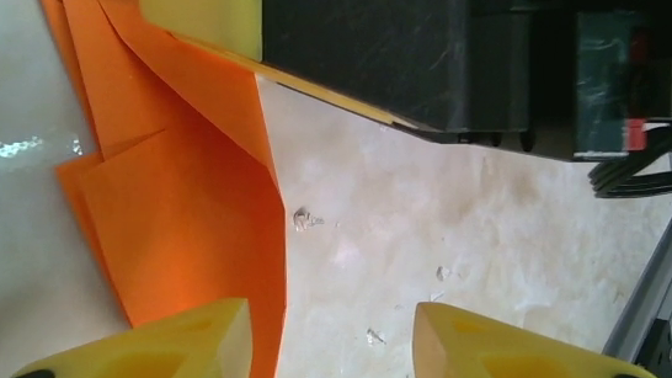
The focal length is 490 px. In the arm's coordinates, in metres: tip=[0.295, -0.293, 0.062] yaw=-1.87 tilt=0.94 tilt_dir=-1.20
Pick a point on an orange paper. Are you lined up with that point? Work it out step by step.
Orange paper: at (177, 205)
Spot straight below the gripper: (199, 285)
Offset right in the image: about -0.006 m
Offset up in the image: about 0.021 m
Image right, in the arm's axes = (cos(yaw), sin(yaw)) = (cos(-1.87), sin(-1.87)) = (-0.295, -0.956)
Image up, in the arm's axes = (-sin(yaw), cos(yaw)) = (0.956, -0.295)
Move = offset right * image right + offset up * image up = -0.006 * (-0.295, -0.956) + 0.021 * (0.956, -0.295) = (0.022, 0.000) m
Target = tip + move = (0.295, -0.293) + (0.022, 0.000) = (0.317, -0.293) m
Distance to move = sqrt(0.022^2 + 0.000^2) = 0.022 m
Lined up (within 0.02 m)? 0.022 >= 0.02, so no
